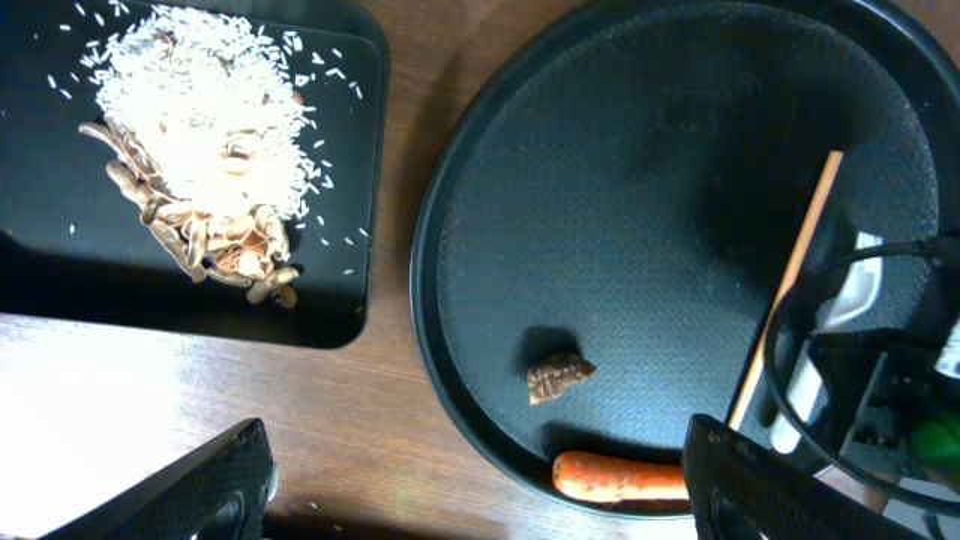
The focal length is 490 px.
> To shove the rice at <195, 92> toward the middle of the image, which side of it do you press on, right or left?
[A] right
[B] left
[B]
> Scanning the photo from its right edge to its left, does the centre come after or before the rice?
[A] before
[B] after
[A]
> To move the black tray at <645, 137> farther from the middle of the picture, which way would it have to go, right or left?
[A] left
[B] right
[B]
